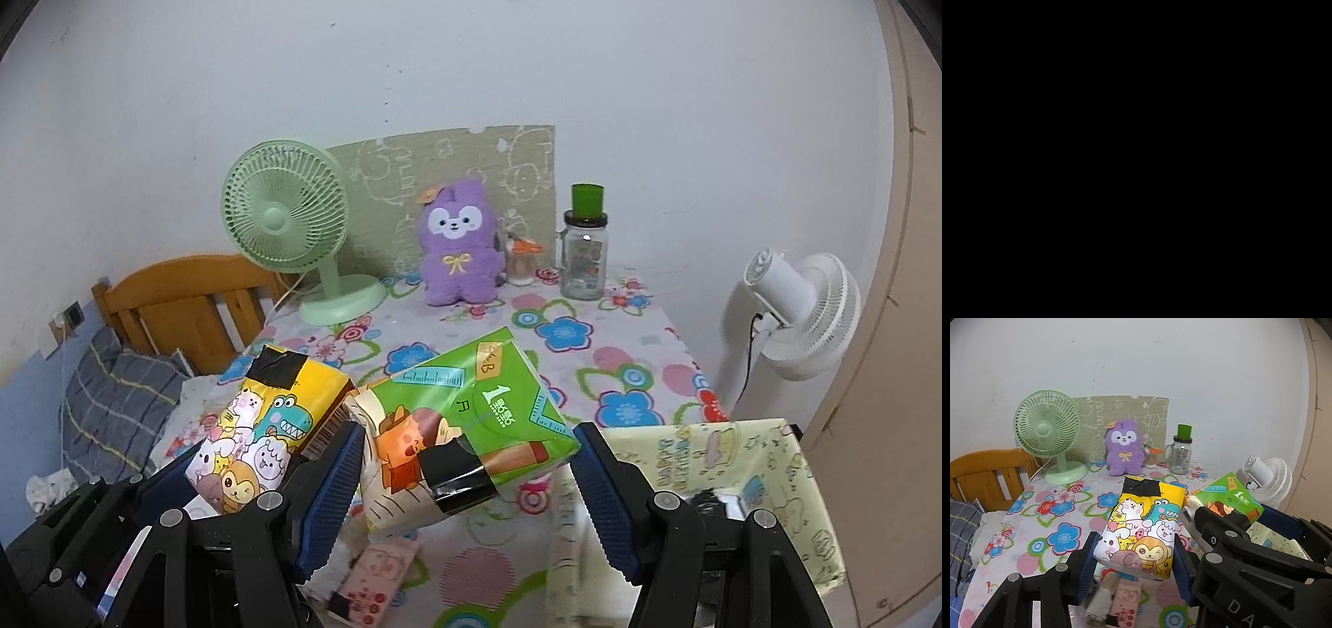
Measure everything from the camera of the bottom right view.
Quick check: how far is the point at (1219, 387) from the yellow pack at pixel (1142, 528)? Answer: ~77.5 centimetres
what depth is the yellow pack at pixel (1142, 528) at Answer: ~10.4 centimetres
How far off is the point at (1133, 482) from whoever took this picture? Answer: ~13.0 centimetres
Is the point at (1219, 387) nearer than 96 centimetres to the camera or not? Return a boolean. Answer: true
